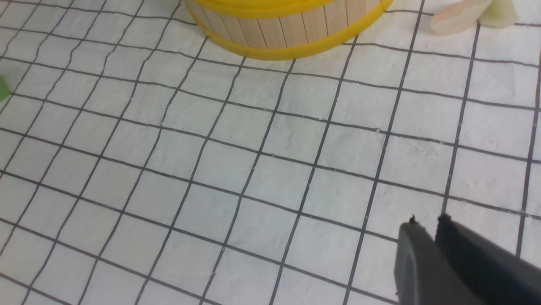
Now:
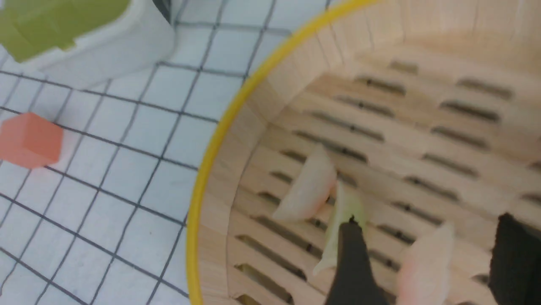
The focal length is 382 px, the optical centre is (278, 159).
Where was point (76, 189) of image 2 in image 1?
out of view
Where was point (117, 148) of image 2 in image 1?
out of view
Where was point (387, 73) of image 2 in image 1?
out of view
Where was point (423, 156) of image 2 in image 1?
out of view
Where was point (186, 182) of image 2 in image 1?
out of view
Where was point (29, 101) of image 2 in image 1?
out of view
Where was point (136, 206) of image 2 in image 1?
out of view
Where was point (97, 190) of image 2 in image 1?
out of view
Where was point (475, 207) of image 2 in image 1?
out of view
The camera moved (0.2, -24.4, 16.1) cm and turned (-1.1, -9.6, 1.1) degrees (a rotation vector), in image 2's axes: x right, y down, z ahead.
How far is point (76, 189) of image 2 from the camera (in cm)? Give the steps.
Match in image 1: out of view, so can't triangulate
Estimated depth ≈ 33.2 cm
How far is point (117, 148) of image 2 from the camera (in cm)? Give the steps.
Match in image 1: out of view, so can't triangulate
Estimated depth ≈ 33.0 cm
